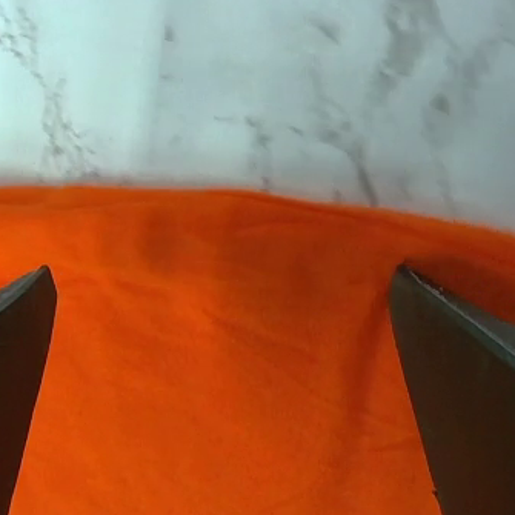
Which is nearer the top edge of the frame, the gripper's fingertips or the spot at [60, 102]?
The spot at [60, 102].
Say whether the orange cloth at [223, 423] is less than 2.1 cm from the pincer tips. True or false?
False.
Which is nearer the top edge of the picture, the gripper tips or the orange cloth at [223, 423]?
The gripper tips.
